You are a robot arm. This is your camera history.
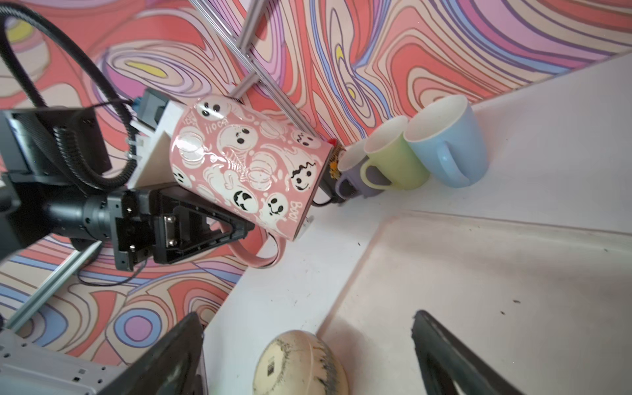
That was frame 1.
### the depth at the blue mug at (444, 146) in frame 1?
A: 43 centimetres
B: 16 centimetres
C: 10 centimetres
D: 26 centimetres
D

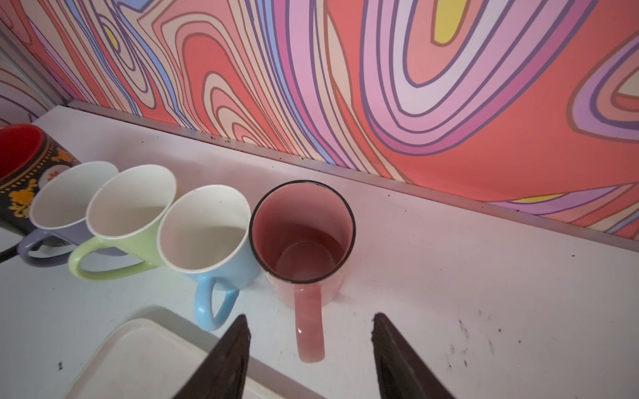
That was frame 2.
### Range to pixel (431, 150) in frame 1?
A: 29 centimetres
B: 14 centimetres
A

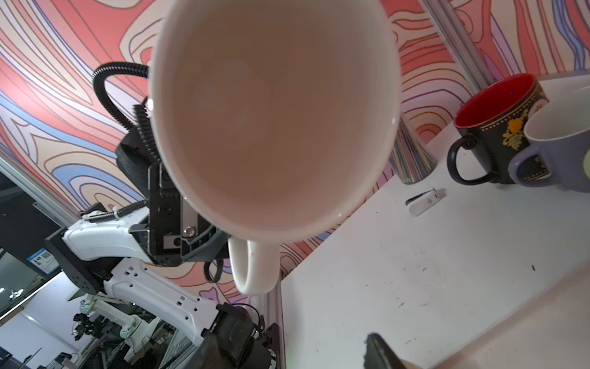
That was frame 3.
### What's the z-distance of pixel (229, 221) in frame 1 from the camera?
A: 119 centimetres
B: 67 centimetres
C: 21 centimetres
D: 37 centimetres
C

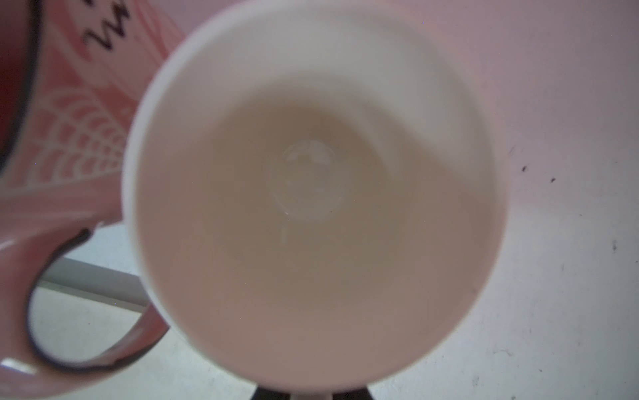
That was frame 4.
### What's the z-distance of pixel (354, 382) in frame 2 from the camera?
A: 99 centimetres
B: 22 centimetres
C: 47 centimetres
B

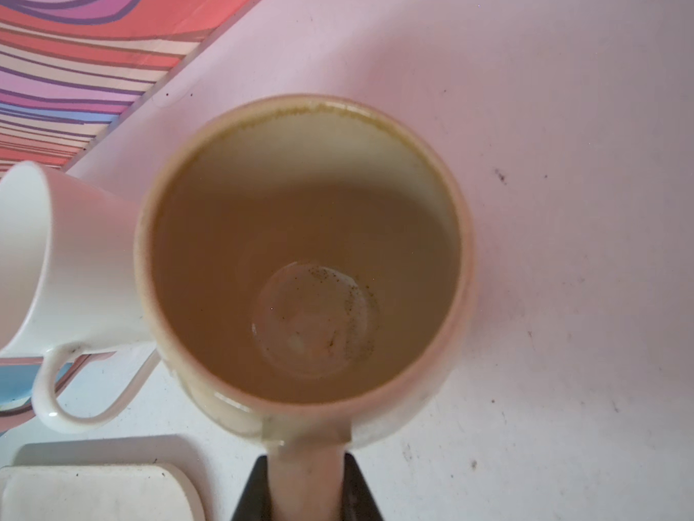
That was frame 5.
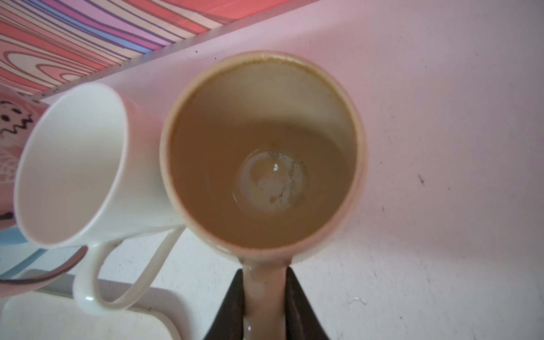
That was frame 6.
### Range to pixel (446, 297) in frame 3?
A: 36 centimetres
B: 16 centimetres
A

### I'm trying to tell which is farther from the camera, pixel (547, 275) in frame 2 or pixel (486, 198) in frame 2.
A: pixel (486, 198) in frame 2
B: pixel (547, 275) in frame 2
A

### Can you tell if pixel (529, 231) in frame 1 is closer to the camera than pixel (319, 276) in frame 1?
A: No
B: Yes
B

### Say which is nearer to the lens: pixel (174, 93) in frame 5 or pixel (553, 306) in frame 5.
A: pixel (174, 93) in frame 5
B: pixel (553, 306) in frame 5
B

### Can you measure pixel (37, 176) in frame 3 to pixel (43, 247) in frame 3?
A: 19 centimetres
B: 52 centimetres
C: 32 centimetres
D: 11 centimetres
A

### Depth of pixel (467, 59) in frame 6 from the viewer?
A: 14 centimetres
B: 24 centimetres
A

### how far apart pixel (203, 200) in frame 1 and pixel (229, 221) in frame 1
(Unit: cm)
3 centimetres

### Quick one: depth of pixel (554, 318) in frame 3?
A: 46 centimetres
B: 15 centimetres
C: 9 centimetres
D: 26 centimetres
D

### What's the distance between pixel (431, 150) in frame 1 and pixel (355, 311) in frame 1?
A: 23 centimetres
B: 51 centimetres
A

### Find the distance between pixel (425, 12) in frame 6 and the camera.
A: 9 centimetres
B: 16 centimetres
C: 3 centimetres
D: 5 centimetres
B

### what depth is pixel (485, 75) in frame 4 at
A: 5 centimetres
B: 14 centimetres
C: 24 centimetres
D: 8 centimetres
B

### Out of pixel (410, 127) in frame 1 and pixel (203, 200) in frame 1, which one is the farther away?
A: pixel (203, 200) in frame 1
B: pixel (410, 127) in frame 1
B

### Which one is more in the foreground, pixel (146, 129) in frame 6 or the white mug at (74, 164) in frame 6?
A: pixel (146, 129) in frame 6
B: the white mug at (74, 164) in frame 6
A

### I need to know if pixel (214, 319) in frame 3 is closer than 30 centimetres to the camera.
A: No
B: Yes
A

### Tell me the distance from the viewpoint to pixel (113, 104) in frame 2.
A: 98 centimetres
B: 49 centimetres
B

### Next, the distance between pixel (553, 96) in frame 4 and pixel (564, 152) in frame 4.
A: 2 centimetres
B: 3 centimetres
B

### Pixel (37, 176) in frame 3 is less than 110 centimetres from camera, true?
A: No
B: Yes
B

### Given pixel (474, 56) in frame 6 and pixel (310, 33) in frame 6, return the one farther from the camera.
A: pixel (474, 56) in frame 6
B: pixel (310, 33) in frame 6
B

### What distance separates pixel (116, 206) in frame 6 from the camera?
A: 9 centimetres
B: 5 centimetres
A

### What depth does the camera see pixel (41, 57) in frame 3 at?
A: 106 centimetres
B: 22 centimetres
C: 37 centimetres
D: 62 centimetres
D

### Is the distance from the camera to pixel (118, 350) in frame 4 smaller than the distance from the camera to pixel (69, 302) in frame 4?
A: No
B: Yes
B

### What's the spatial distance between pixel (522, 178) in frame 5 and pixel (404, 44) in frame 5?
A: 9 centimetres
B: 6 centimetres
A

